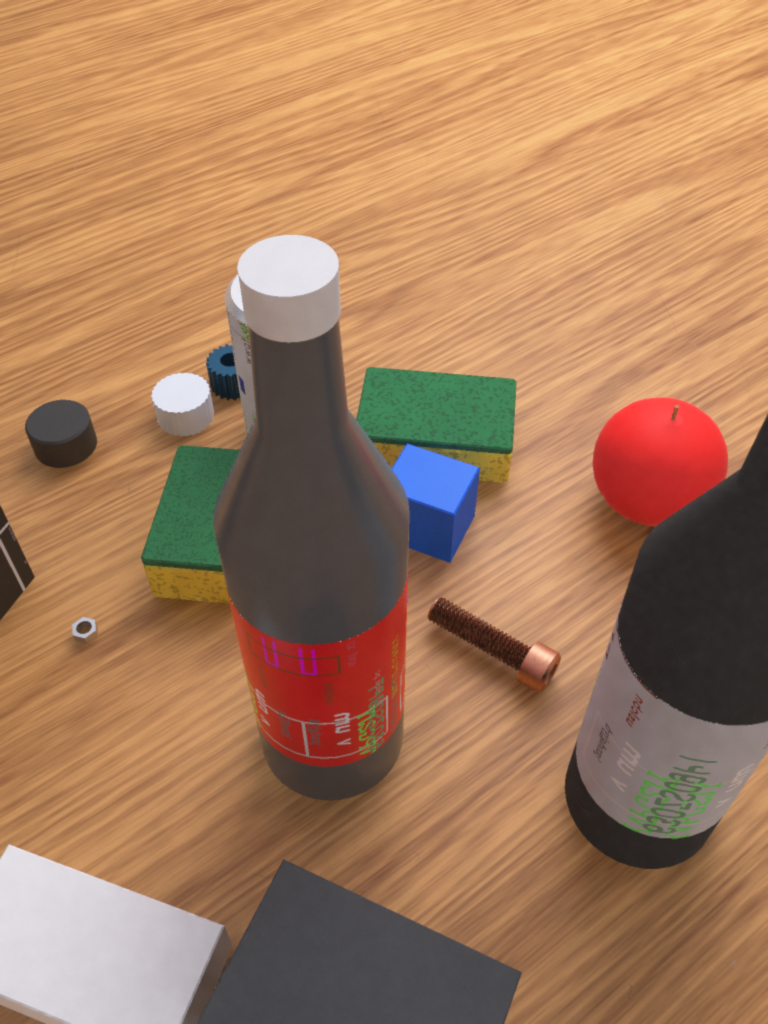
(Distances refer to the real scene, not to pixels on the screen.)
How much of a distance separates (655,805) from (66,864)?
28.2cm

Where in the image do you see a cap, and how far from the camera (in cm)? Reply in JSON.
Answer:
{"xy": [183, 404], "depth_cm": 64.8}

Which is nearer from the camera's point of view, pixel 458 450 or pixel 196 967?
pixel 196 967

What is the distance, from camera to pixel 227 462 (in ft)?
1.945

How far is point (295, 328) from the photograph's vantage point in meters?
0.288

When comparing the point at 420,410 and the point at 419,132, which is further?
the point at 419,132

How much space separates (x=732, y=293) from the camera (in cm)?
75.7

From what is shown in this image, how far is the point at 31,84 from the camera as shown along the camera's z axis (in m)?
0.971

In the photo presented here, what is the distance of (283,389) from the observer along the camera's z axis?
0.307 meters

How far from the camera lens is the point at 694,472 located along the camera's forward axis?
0.557 meters

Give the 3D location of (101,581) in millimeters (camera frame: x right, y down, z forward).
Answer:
(-170, 42, 584)

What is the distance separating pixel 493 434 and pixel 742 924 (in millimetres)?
306

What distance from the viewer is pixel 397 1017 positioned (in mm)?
353

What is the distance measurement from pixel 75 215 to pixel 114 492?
0.323 metres

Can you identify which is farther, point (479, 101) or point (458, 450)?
point (479, 101)

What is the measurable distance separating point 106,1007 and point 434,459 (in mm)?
331

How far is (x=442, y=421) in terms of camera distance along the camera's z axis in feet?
2.038

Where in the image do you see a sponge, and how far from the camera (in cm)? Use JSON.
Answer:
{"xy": [441, 416], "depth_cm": 62.4}

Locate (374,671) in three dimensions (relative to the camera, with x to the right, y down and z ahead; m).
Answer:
(-0.004, 0.068, 0.413)
